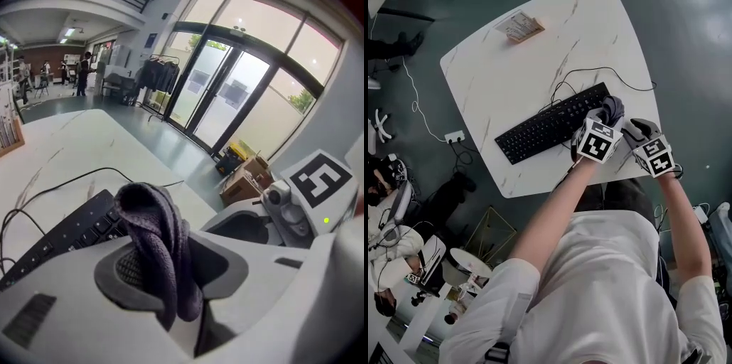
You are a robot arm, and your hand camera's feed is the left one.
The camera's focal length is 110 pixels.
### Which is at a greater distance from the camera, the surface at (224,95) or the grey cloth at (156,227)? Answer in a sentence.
In terms of distance to the camera, between the surface at (224,95) and the grey cloth at (156,227) the larger belongs to the surface at (224,95).

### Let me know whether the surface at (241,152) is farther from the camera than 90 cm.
Yep

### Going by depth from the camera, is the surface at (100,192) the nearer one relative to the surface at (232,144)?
Yep

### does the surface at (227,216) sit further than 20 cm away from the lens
Nope

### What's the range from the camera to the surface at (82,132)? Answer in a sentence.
The distance from the camera to the surface at (82,132) is 17.7 cm.

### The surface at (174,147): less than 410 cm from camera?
Yep

